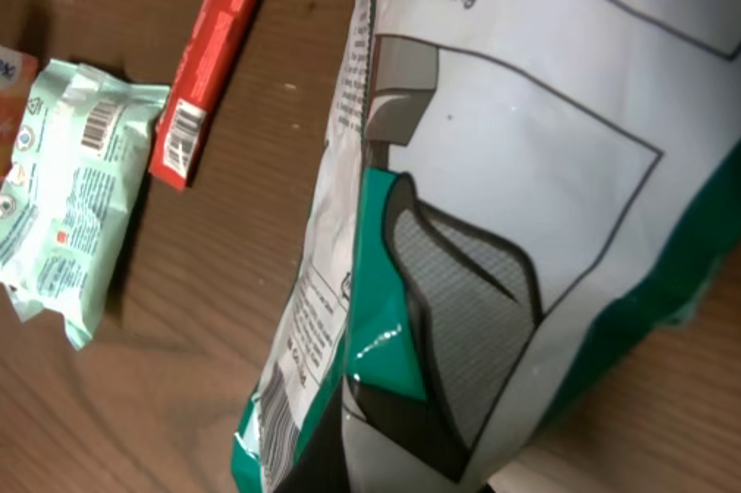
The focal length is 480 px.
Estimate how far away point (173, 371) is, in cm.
23.3
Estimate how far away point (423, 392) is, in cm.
6.4
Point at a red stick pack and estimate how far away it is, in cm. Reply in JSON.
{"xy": [175, 165], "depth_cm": 22.5}
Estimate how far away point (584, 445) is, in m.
0.160
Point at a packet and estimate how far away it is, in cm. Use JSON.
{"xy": [57, 220], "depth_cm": 23.7}
